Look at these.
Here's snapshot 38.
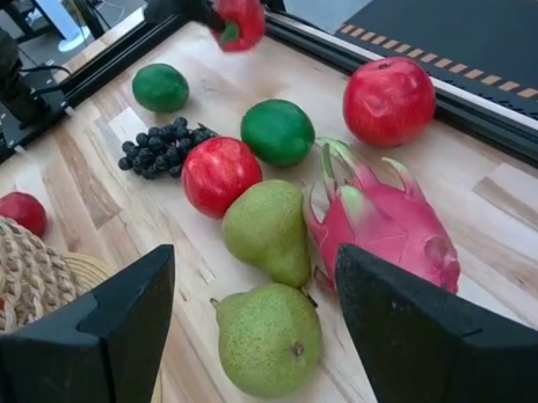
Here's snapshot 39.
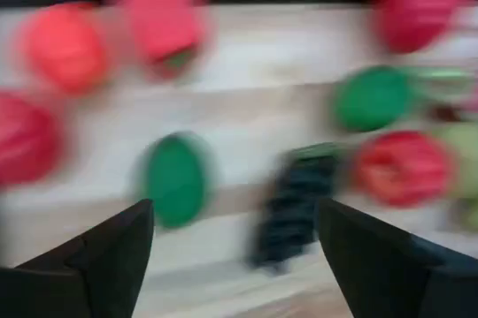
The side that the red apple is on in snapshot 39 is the right.
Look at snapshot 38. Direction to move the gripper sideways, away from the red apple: left.
